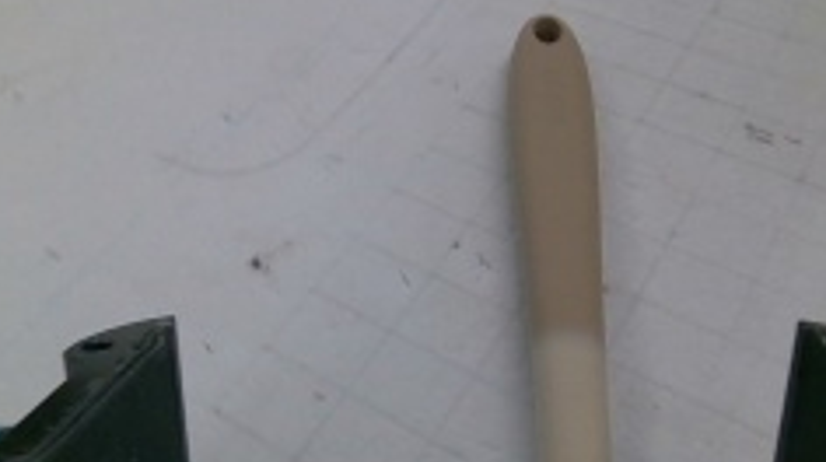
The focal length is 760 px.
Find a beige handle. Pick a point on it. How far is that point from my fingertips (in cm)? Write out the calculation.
Where the fingertips would meet: pixel (470, 375), depth: about 11.4 cm
Beige handle: pixel (551, 124), depth: about 20.8 cm
Ahead = object depth - fingertip depth = 20.8 - 11.4 = 9.4 cm
Right of the fingertips: about 3.0 cm
Down from the fingertips: about -6.2 cm
Distance = sqrt(ahead^2 + right^2 + down^2) = sqrt(9.4^2 + 3.0^2 + (-6.2)^2) = 11.7 cm
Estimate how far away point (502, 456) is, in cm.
16.8
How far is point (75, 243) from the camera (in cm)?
20.7
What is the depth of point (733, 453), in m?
0.165
